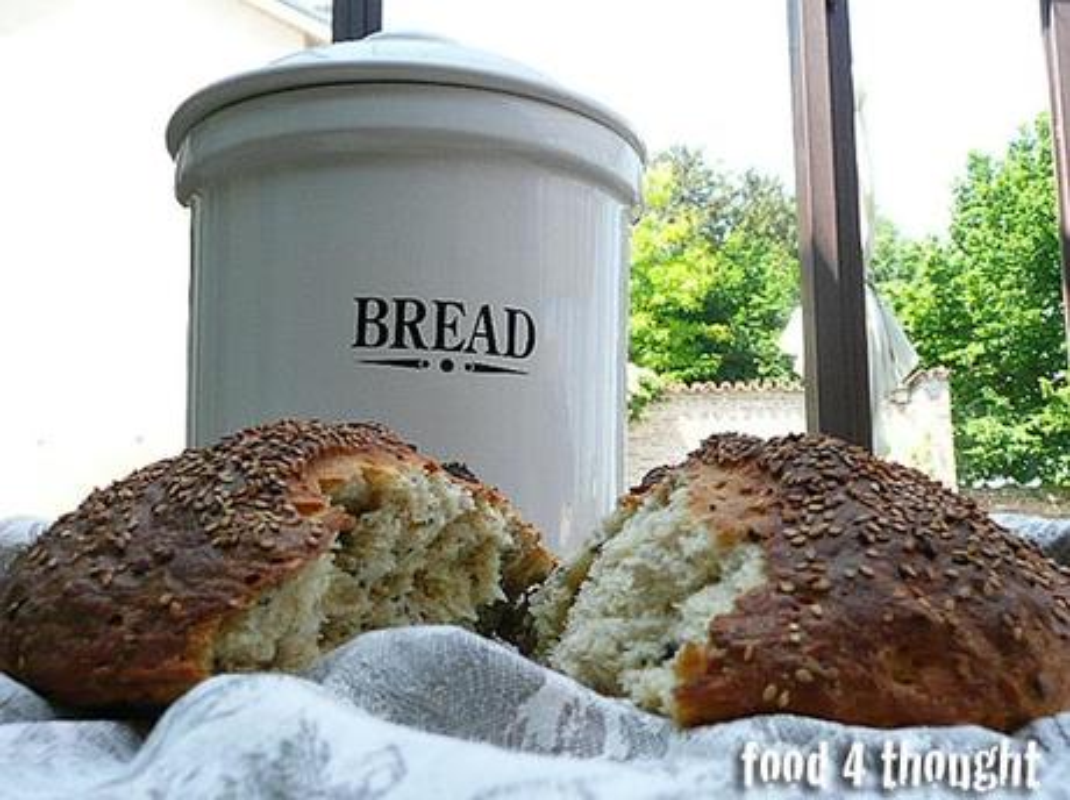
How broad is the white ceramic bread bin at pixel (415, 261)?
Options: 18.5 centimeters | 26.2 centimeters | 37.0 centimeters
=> 26.2 centimeters
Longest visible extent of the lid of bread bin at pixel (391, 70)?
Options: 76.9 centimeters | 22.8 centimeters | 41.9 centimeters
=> 22.8 centimeters
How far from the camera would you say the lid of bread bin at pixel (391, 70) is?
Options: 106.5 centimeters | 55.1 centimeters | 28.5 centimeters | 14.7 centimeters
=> 106.5 centimeters
